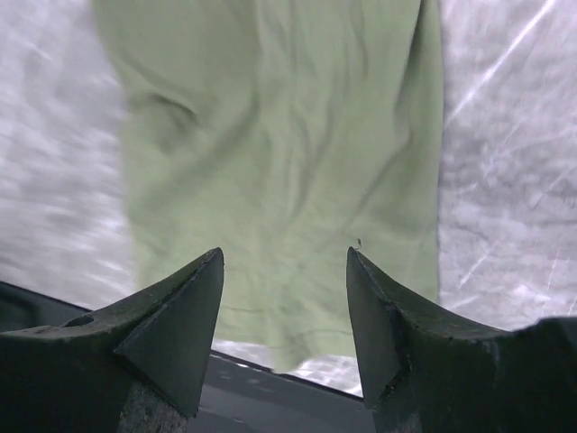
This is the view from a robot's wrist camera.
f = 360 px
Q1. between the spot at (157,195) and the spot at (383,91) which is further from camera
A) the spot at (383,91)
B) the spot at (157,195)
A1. B

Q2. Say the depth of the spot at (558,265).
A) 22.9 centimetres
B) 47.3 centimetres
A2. A

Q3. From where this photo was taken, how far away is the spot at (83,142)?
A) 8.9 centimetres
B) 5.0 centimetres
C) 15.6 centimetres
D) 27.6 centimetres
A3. D

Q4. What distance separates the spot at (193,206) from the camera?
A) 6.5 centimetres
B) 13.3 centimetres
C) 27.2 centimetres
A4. C

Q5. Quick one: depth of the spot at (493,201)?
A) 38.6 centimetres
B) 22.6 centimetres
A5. B

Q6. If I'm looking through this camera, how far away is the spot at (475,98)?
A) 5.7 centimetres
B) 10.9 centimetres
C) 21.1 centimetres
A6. C

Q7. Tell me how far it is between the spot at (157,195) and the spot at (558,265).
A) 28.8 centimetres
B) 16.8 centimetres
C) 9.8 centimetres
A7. A

